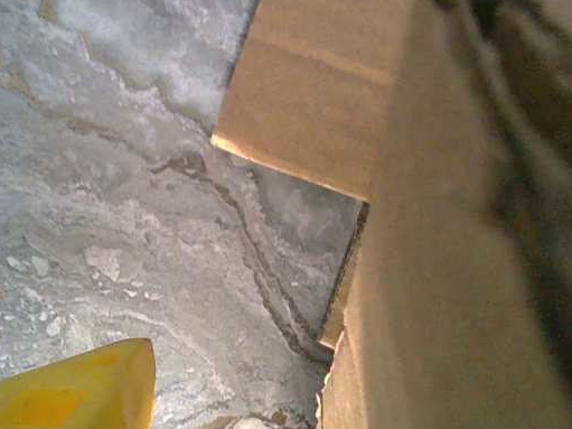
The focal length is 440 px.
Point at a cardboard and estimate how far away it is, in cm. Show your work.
Location: (301, 114)
Edges: (249, 29), (398, 63)
Apparent size = √((398 - 249)² + (63 - 29)²) = 153 px
Real size ≈ 4.4 cm
Depth = focal length · real size / apparent size = 440 · 4.4 / 153 = 12.7 cm
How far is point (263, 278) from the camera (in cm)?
13.1
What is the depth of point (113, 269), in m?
0.117
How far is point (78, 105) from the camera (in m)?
0.109
